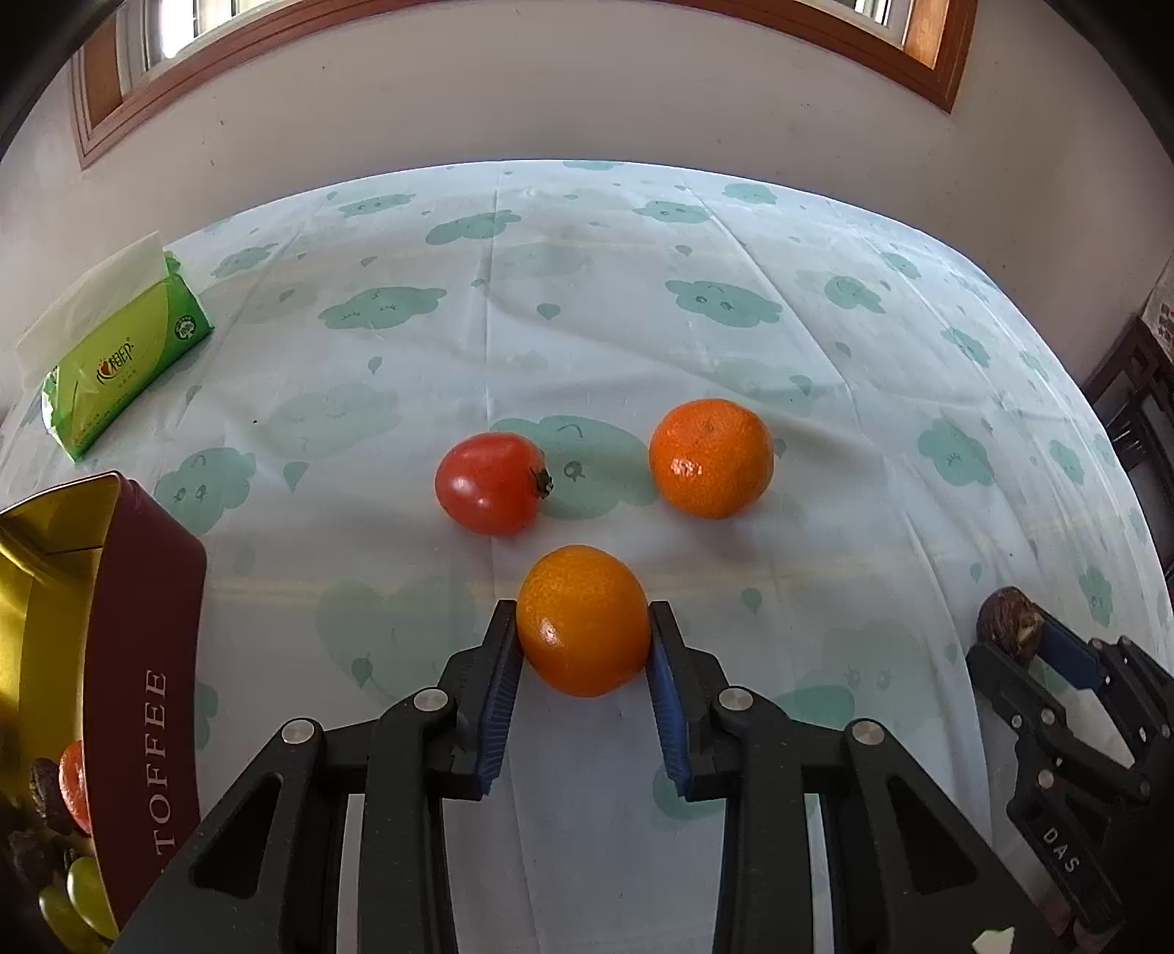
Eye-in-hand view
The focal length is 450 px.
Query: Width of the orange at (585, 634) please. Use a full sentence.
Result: The orange at (585, 634) measures 1.2 inches across.
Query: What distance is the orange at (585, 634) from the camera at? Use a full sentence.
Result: The estimated depth of the orange at (585, 634) from the camera is 3.9 inches.
